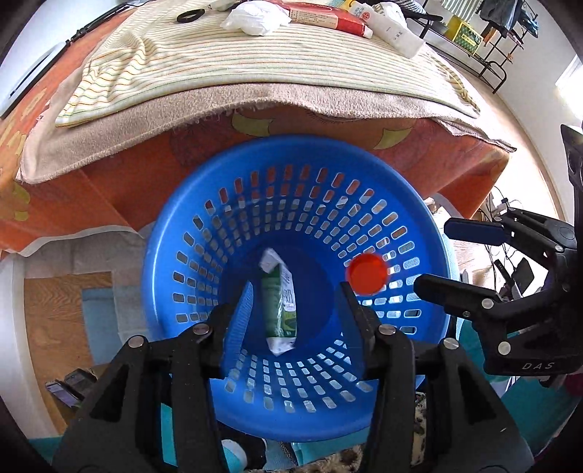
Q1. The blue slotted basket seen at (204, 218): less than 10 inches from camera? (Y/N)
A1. Y

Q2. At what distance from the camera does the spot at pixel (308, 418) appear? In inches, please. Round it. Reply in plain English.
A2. The depth at the spot at pixel (308, 418) is 5 inches.

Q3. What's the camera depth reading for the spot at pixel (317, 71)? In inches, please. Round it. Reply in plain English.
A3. The estimated depth of the spot at pixel (317, 71) from the camera is 6 inches.

